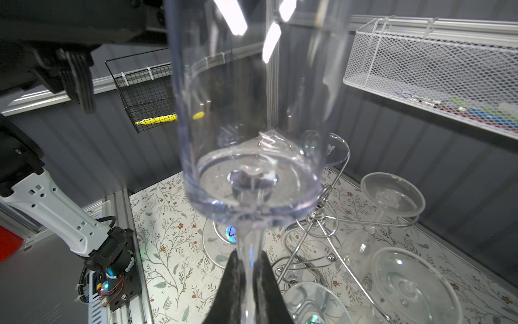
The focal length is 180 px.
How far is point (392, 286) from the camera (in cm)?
18.0
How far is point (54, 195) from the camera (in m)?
0.34
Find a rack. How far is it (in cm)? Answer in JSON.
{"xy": [441, 65], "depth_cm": 33.0}
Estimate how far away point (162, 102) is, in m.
0.62
